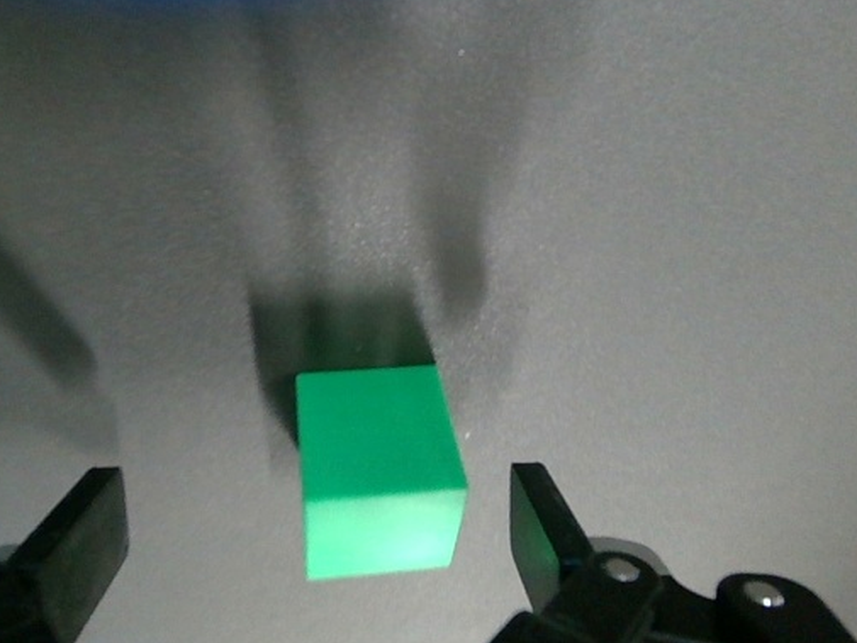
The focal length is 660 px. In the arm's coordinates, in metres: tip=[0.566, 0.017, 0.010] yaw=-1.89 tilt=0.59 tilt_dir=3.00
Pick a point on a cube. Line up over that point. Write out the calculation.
Cube: pixel (379, 470)
Going straight down, the gripper lands at: (320, 508)
Offset right in the image ≈ 0.013 m
Offset up in the image ≈ 0.028 m
Image right, in the arm's axes = (cos(yaw), sin(yaw)) = (cos(-1.89), sin(-1.89)) = (-0.314, -0.949)
Image up, in the arm's axes = (-sin(yaw), cos(yaw)) = (0.949, -0.314)
Move = offset right · image right + offset up · image up = 0.013 · (-0.314, -0.949) + 0.028 · (0.949, -0.314) = (0.022, -0.021) m
Target = tip + move = (0.566, 0.017) + (0.022, -0.021) = (0.588, -0.004) m
Length of the move = √(0.022² + (-0.021)²) = 0.030 m
Already lined up (within 0.02 m)? 0.030 ≥ 0.02, so no
